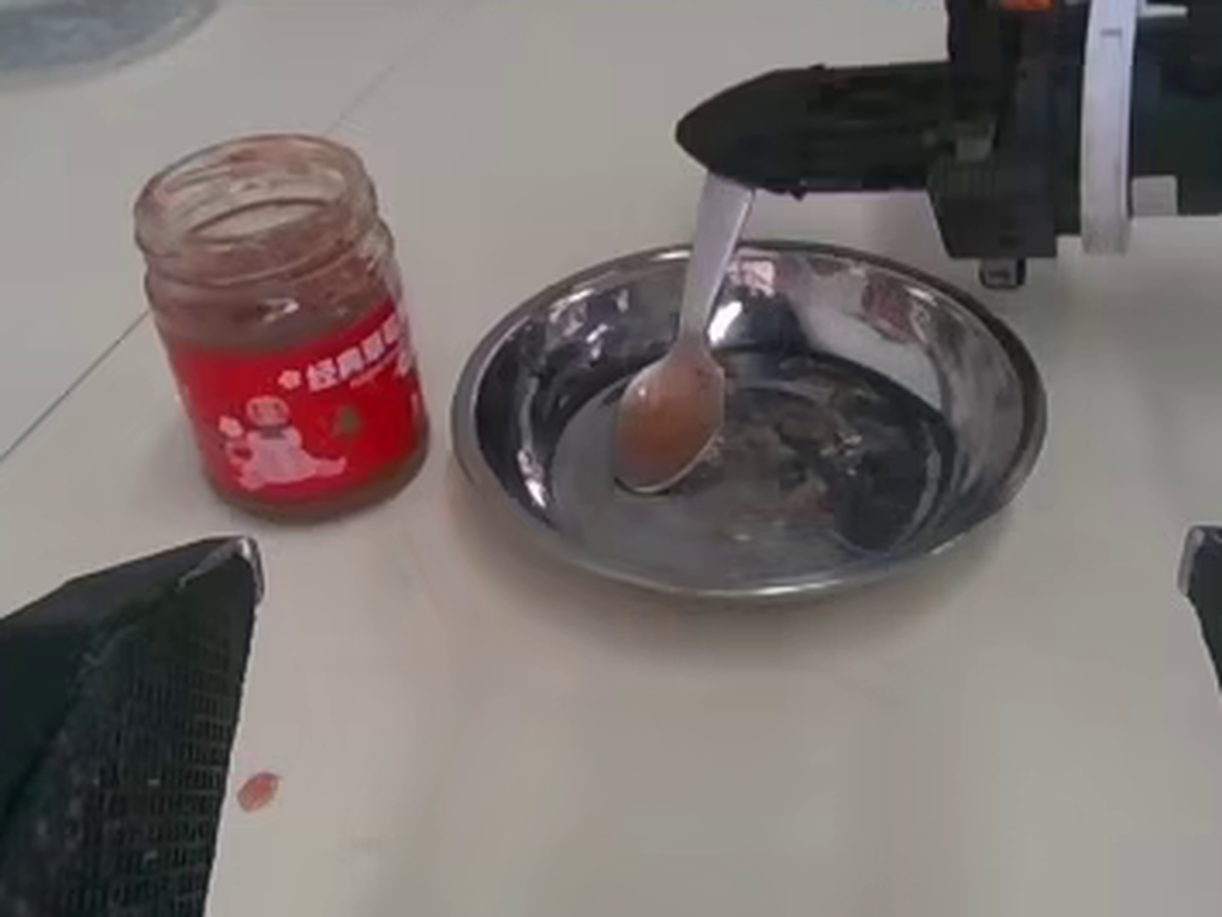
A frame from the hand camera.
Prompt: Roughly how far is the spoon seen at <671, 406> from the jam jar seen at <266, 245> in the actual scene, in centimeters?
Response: 10.5cm.

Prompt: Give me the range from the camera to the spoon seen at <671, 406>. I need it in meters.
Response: 0.335m.

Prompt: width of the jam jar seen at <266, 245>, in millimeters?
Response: 53mm.

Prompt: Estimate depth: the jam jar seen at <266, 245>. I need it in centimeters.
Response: 29.0cm.

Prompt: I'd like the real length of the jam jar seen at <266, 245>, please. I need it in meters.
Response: 0.090m.

